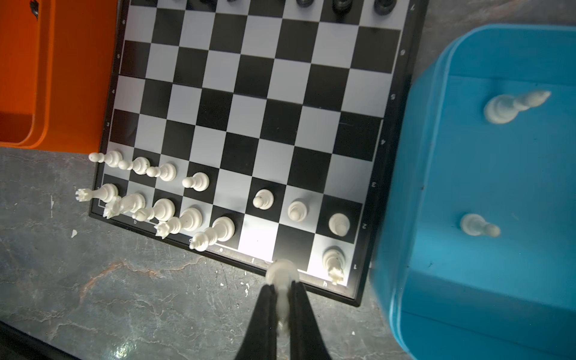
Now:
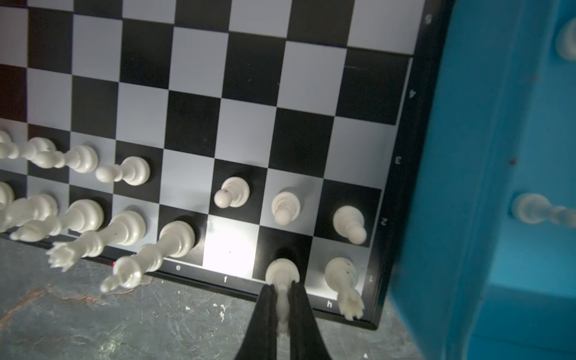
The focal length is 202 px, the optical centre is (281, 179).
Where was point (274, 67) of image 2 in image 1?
[294, 121]
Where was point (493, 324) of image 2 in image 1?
[451, 313]
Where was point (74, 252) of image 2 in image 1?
[169, 227]
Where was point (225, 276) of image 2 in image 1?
[253, 258]
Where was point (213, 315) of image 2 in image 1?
[240, 291]
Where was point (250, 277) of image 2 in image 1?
[270, 260]
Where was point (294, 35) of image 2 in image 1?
[308, 102]
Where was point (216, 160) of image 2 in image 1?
[253, 178]
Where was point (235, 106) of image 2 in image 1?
[268, 144]
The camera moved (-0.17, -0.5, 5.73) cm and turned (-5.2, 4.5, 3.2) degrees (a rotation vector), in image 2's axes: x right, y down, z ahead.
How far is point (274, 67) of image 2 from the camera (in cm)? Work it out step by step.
In image 1: (294, 121)
Lens distortion: small, but non-square pixels can throw off triangulation
Depth by eye ≈ 10.8 cm
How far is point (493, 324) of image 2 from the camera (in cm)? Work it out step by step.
In image 1: (451, 313)
Lens distortion: small, but non-square pixels can throw off triangulation
Depth by eye ≈ 12.3 cm
